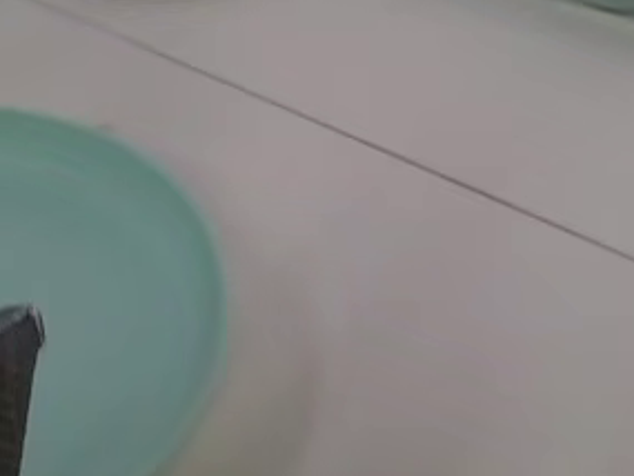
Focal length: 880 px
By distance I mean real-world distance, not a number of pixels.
[INFO] pixel [328, 323] to pixel [508, 214] dist: 9.5 cm
[INFO] farthest of pixel [446, 192] and pixel [328, 323]: pixel [446, 192]
[INFO] pixel [543, 219] range from camera: 34.6 cm
[INFO] further back: pixel [174, 81] or pixel [279, 272]: pixel [174, 81]
[INFO] Euclidean distance pixel [310, 283] to pixel [446, 192]: 7.7 cm
